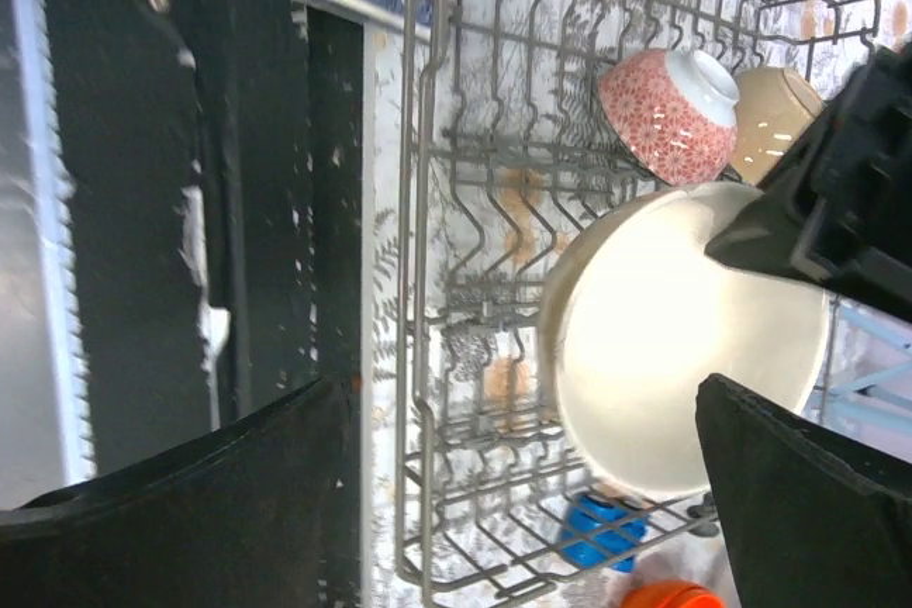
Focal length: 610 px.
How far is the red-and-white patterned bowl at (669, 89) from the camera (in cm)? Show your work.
Real size ≈ 9.0 cm
Opposite edges: (606, 115), (735, 119)
Size in pixels = √((735 - 606)² + (119 - 115)²) = 129 px
Distance from the camera = focal length × real size / size in pixels = 610 × 9.0 / 129 = 42.6 cm
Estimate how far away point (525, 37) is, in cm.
41.6
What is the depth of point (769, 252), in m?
0.221
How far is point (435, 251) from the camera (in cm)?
41.3
